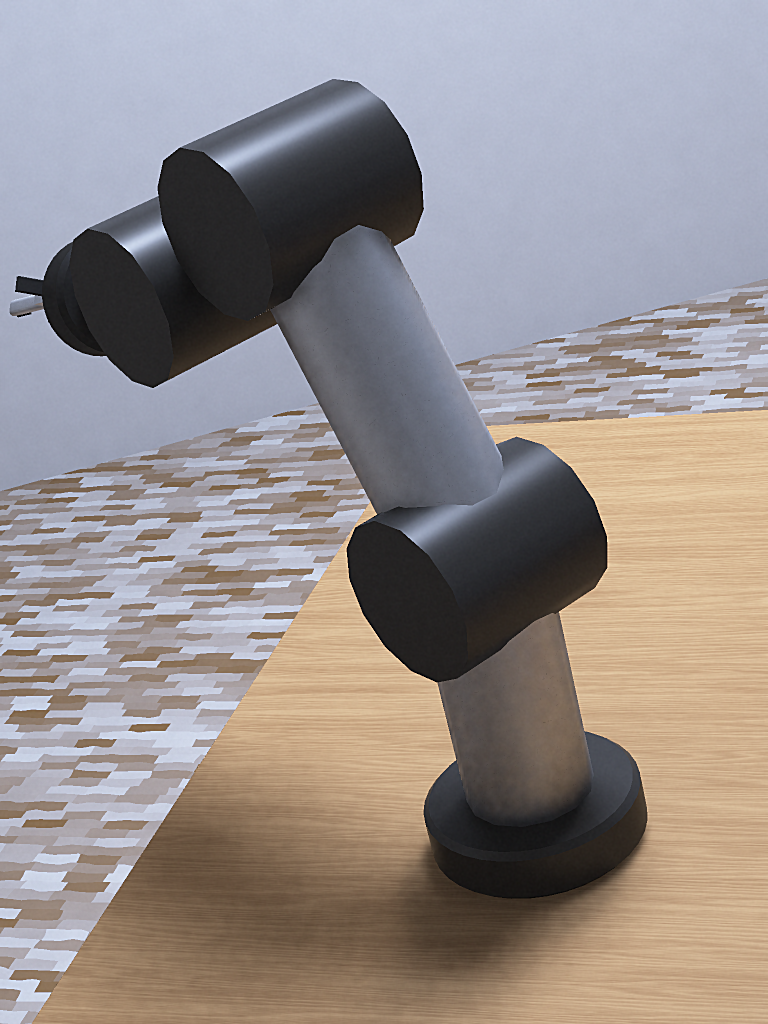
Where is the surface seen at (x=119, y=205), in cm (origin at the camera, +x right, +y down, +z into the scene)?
(-50.5, -58.6, 409.2)

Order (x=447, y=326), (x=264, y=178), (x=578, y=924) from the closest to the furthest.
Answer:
(x=264, y=178) → (x=578, y=924) → (x=447, y=326)

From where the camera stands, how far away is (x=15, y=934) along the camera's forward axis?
2.940 meters

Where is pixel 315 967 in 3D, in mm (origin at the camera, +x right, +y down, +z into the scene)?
(-40, 269, 1265)

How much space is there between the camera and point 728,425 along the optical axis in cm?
177.4

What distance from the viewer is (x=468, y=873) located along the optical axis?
4.210 ft

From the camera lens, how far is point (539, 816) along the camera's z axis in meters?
1.280

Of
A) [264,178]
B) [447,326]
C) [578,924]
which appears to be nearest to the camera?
[264,178]

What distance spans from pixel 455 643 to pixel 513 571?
52mm

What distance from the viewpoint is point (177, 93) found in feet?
13.196

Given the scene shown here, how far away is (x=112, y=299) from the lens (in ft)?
4.225

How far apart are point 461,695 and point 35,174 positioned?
297.0 centimetres

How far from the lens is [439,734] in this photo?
145.7 centimetres

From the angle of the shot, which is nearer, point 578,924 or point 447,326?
point 578,924

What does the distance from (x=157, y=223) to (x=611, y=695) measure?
45.3 centimetres

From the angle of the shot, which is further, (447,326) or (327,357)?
(447,326)

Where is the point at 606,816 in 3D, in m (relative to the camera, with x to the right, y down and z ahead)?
(0.132, 0.181, 1.273)

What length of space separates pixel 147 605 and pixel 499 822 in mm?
2474

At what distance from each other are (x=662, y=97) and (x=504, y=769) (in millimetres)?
3116

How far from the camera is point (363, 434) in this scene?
120.6cm

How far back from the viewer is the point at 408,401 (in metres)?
1.197

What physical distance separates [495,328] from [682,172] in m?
0.483
